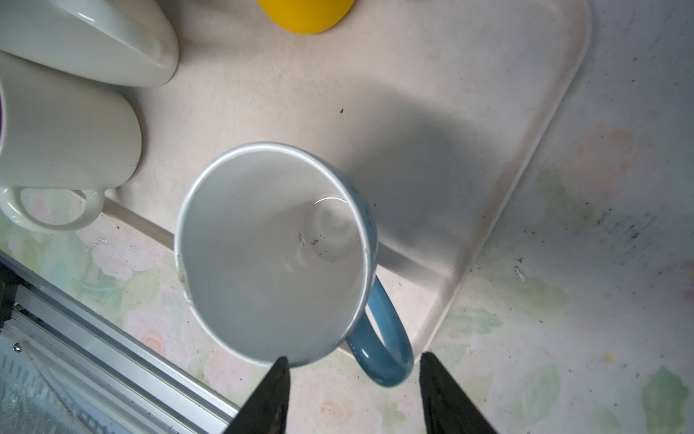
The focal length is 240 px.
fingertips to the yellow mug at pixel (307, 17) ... 19.4 cm
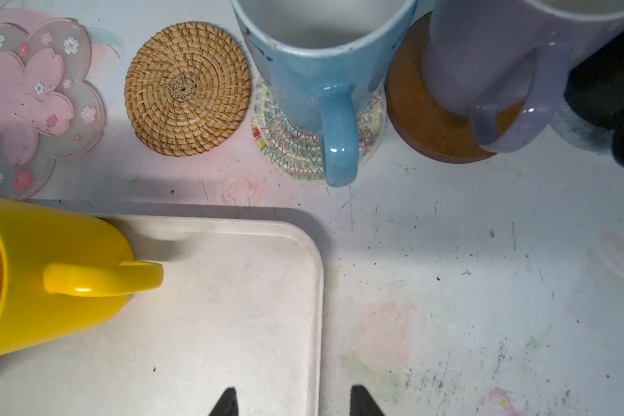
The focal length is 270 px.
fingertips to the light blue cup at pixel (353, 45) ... 12.5 cm
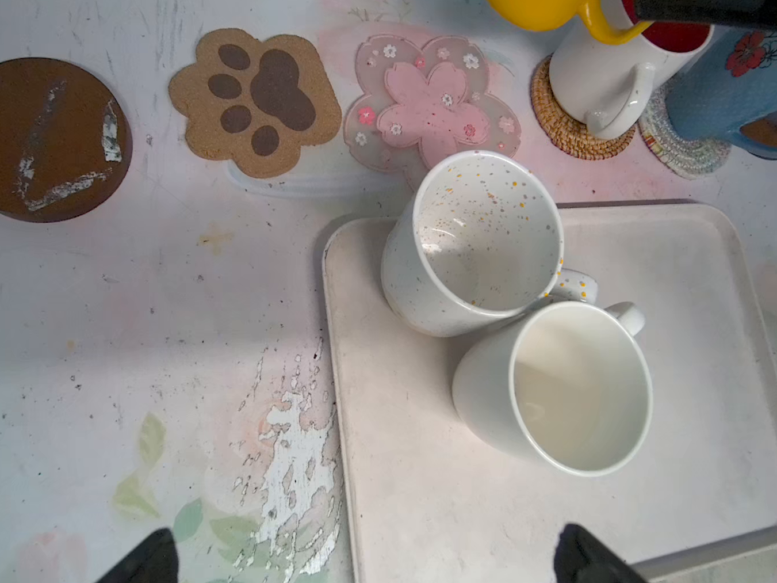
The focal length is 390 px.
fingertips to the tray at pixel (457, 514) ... 20.4 cm
